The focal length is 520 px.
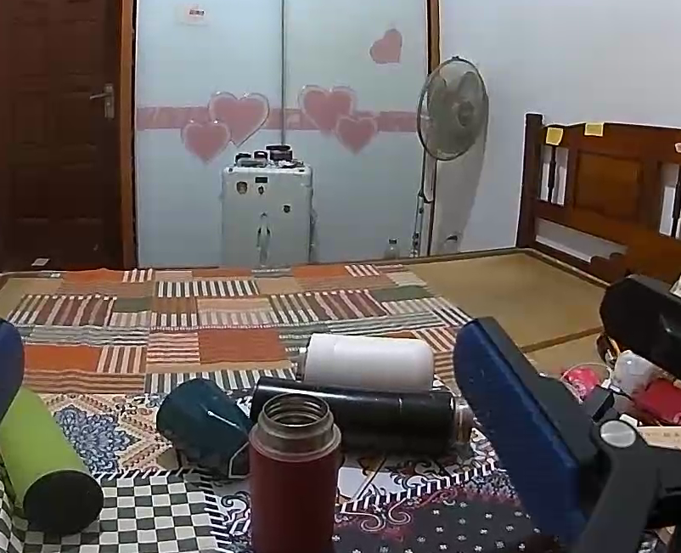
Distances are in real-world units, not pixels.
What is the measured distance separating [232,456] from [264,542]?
96mm

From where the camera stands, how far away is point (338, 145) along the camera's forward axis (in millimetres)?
2498

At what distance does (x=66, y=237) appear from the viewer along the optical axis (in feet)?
8.95

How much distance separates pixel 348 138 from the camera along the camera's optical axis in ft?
8.21

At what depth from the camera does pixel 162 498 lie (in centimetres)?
40.6

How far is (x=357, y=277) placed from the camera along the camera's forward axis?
5.419 ft

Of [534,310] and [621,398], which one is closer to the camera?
[621,398]

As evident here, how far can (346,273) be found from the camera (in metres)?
1.66

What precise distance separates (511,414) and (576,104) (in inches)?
73.60

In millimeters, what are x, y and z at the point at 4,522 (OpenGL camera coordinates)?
(-237, -205, -307)

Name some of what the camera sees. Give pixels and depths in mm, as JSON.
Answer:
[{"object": "green cup", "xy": [49, 463], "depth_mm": 332}, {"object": "black flask", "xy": [359, 412], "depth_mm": 477}, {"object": "white bottle", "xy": [368, 361], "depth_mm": 536}, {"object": "dark teal cup", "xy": [202, 420], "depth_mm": 437}]

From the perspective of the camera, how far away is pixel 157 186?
228.5 centimetres

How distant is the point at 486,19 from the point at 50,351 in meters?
2.13

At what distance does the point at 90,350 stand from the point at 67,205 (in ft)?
6.63

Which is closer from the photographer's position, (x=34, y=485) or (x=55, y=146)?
(x=34, y=485)

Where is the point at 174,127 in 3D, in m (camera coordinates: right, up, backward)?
(-0.755, 0.674, -2.231)

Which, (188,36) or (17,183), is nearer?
(188,36)

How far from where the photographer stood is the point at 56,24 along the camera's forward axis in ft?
7.69
